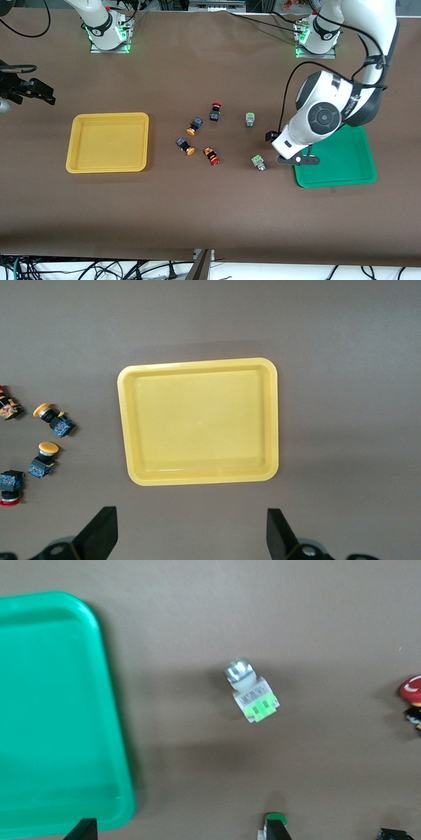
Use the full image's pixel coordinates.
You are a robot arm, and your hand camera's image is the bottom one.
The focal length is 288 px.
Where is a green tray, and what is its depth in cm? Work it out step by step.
Position in the image: (36, 714)
Edges: (27, 594), (50, 835)
Size in pixels = sqrt((50 - 27)**2 + (835 - 594)**2) = 242 px
True size ~ 26.6 cm
Distance from the camera = focal length * true size / size in pixels = 288 * 26.6 / 242 = 31.7 cm
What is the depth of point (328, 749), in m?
0.337
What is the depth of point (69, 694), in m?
0.322
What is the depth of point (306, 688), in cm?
31.6
